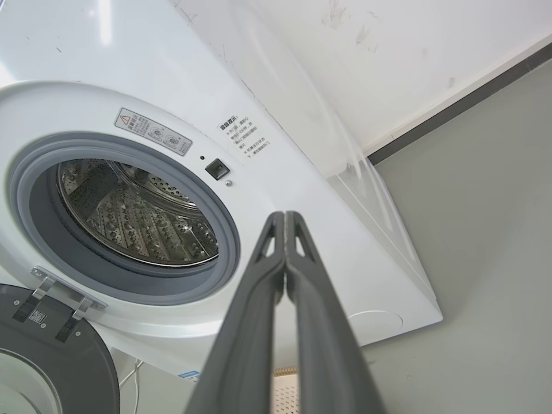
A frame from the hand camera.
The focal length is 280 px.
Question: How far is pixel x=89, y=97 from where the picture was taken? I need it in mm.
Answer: 303mm

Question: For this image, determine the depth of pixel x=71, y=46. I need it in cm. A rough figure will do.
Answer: 26cm

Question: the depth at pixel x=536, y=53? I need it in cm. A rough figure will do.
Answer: 72cm

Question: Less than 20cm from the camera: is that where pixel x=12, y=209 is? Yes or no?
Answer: no

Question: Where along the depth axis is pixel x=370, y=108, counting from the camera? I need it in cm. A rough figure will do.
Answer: 86cm

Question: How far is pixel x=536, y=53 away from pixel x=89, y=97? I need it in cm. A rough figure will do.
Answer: 103cm

